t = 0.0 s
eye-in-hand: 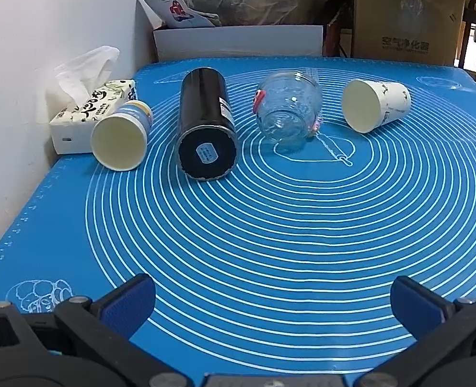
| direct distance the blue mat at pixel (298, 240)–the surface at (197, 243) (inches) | 3 |
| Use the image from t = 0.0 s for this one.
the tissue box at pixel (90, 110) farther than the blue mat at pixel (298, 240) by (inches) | 5 |
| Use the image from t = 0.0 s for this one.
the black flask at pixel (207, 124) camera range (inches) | 14 |
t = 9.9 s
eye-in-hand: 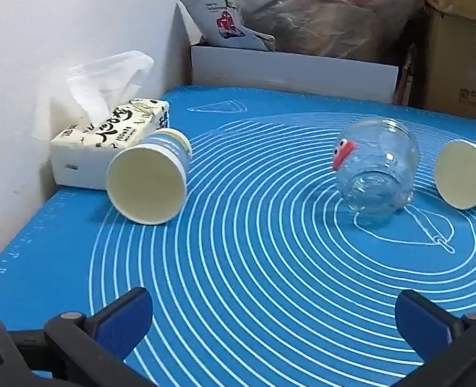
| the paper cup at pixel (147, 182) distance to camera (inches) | 12 |
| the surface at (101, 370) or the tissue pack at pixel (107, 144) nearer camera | surface at (101, 370) |
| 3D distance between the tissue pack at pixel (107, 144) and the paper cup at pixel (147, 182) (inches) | 3 |
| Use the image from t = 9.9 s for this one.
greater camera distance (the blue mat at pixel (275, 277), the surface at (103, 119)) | surface at (103, 119) |
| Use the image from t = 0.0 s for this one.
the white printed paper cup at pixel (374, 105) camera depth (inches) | 16 |
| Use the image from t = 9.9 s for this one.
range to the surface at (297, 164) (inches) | 17 |
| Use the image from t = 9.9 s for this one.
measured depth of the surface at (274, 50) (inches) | 25 |
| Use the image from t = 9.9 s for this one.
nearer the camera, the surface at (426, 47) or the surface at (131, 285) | surface at (131, 285) |
